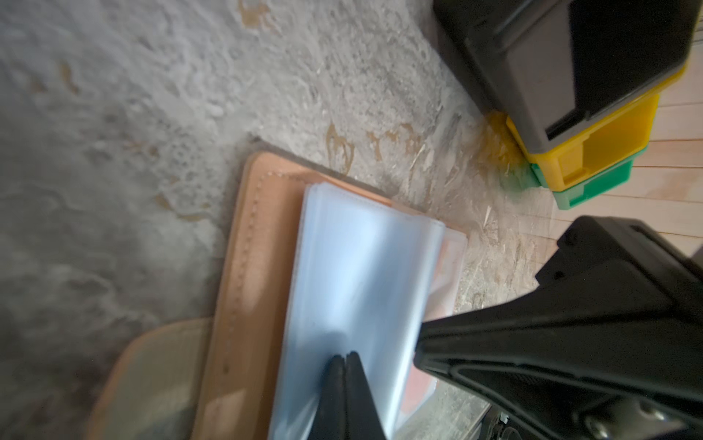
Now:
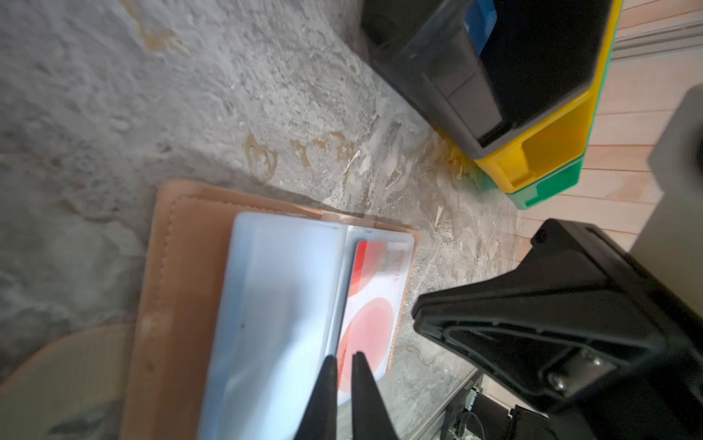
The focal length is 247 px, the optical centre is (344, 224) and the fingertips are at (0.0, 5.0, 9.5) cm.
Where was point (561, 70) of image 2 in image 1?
[644, 53]
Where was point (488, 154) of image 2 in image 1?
[552, 148]
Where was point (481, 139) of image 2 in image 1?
[548, 130]
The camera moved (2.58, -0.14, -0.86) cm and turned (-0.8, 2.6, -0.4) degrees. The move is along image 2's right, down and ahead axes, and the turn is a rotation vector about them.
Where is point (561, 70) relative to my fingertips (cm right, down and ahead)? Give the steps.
Match in image 1: (644, 53)
Lens distortion: small
Without the rotation = (644, 53) rotated by (0.8, -2.6, 0.4) degrees = (621, 59)
Shift in x = 621 − 561 = 60 px
Pixels from centre = 621 − 344 = 277 px
Depth = (focal length × move right − pixels from centre × move ahead) ÷ shift = (247 × 2.58 − 277 × (-0.86)) ÷ 60 = (637.26 − (-238.22)) ÷ 60 = 875.48 ÷ 60 = 14.6 cm
Right of the camera ≈ 12.9 cm
Down from the camera ≈ -8.6 cm
Offset = (right, down, depth) − fingertips = (12.9, -8.6, 14.6) − (0.0, 5.0, 9.5) = (12.9, -13.6, 5.1) cm
Would closing now pinch that exact spot? no
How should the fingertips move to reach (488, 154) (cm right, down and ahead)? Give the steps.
Match in image 1: (552, 148)
Lens distortion: small
Without the rotation = (552, 148) rotated by (0.8, -2.6, 0.4) degrees = (535, 148)
Shift in x = 535 − 488 = 47 px
Pixels from centre = 535 − 344 = 191 px
Depth = (focal length × move right − pixels from centre × move ahead) ÷ shift = (247 × 2.58 − 191 × (-0.86)) ÷ 47 = (637.26 − (-164.26)) ÷ 47 = 801.52 ÷ 47 = 17.1 cm
Right of the camera ≈ 10.1 cm
Down from the camera ≈ -4.6 cm
Offset = (right, down, depth) − fingertips = (10.1, -4.6, 17.1) − (0.0, 5.0, 9.5) = (10.1, -9.6, 7.6) cm
Would closing now pinch that exact spot? no
